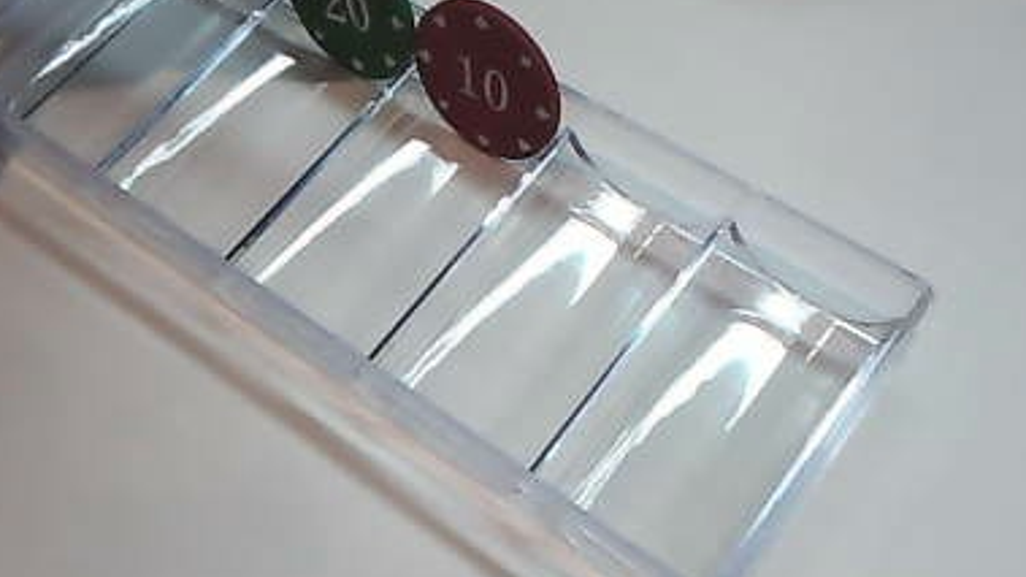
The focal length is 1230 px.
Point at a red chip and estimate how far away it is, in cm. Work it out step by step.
Position in the image: (491, 82)
Endpoints: (425, 16), (549, 140)
Size in pixels = √((549 - 425)² + (140 - 16)²) = 175 px
Actual size ≈ 3.7 cm
Depth = focal length × actual size / size in pixels = 1230 × 3.7 / 175 = 26.0 cm
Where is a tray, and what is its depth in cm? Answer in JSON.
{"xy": [634, 348], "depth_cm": 25.3}
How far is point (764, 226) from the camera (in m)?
0.26
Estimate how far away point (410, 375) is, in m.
0.26
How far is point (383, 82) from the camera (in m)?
0.29
